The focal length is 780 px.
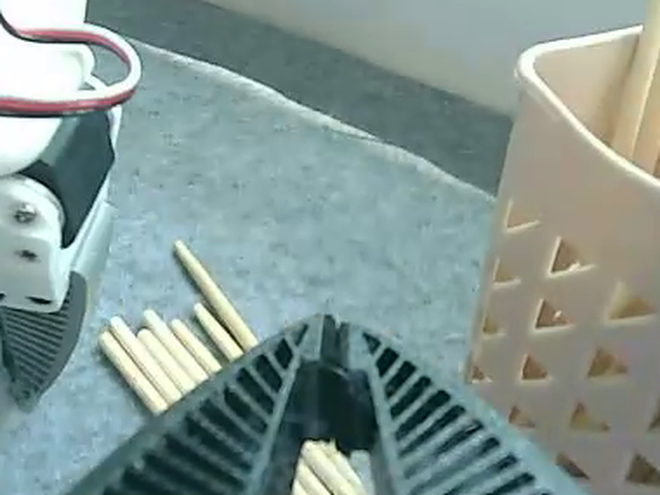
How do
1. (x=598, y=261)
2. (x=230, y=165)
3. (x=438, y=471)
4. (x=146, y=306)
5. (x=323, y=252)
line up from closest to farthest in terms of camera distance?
(x=438, y=471) < (x=598, y=261) < (x=146, y=306) < (x=323, y=252) < (x=230, y=165)

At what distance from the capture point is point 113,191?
1.253 feet

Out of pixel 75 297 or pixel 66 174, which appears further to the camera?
pixel 75 297

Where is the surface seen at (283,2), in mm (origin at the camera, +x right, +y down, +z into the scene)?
(-34, -180, 566)

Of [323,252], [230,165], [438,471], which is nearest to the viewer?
[438,471]

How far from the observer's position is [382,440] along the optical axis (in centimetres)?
10.1

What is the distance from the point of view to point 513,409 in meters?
0.186

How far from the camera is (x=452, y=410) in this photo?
0.104 metres

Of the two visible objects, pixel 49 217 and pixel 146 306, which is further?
pixel 146 306

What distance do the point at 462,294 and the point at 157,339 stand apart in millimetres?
132

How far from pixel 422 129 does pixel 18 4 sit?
0.325 m

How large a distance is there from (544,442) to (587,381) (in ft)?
0.085

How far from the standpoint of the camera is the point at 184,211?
375 millimetres

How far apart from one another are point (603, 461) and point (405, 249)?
8.26 inches

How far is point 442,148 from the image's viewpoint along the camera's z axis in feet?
1.487

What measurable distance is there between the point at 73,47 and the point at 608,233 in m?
0.117

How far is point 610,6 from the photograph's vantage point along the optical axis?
1.407 feet

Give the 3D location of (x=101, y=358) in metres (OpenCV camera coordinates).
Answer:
(-0.083, 0.040, 0.296)

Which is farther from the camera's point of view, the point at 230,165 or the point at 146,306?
the point at 230,165

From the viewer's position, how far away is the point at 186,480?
94 mm

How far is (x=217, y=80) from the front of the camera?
1.612 ft

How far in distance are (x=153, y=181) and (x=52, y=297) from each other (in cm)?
23.2

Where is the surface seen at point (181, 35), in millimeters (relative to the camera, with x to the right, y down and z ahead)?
(-103, -147, 541)
